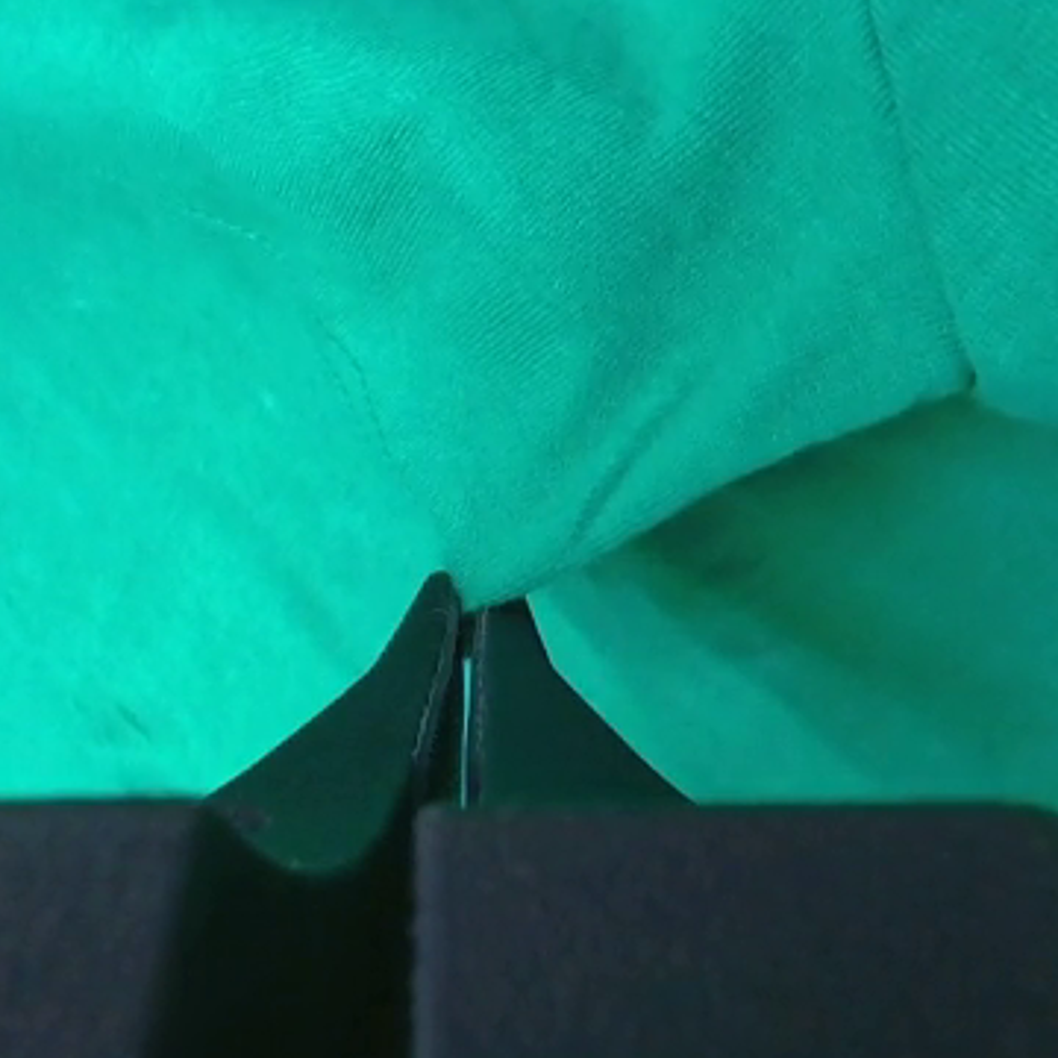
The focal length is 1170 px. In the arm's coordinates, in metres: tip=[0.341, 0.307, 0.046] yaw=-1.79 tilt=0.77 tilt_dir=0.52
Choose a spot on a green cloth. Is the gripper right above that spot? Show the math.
Green cloth: pixel (542, 506)
Going straight down, the gripper lands at: (567, 539)
Gap right in the image ~ 0.007 m (measured parallel to the ground, though from here the point appears left of the landing spot)
Gap up in the image ~ 0.013 m
Image right, in the arm's axes = (cos(yaw), sin(yaw)) = (cos(-1.79), sin(-1.79)) = (-0.217, -0.976)
Image up, in the arm's axes = (-sin(yaw), cos(yaw)) = (0.976, -0.217)
Move = gap right * image right + gap up * image up = 0.007 * (-0.217, -0.976) + 0.013 * (0.976, -0.217) = (0.011, -0.010) m
New position = tip + move = (0.341, 0.307) + (0.011, -0.010) = (0.352, 0.297) m
Distance to move = sqrt(0.011**2 + (-0.010)**2) = 0.015 m
Lined up (within 0.02 m)? 0.015 < 0.02, so yes
